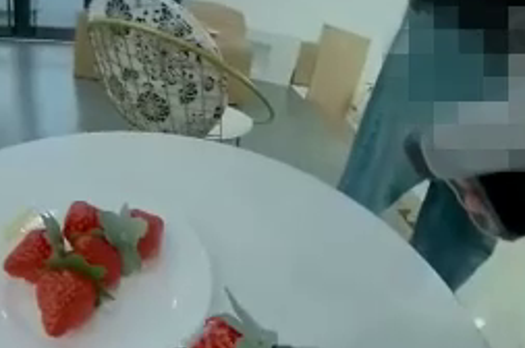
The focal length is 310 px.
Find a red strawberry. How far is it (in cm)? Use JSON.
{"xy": [88, 247], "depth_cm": 16.7}
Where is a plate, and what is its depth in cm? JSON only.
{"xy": [158, 309], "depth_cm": 17.4}
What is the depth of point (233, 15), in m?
2.494
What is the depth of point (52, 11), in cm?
279.8
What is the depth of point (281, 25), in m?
2.973
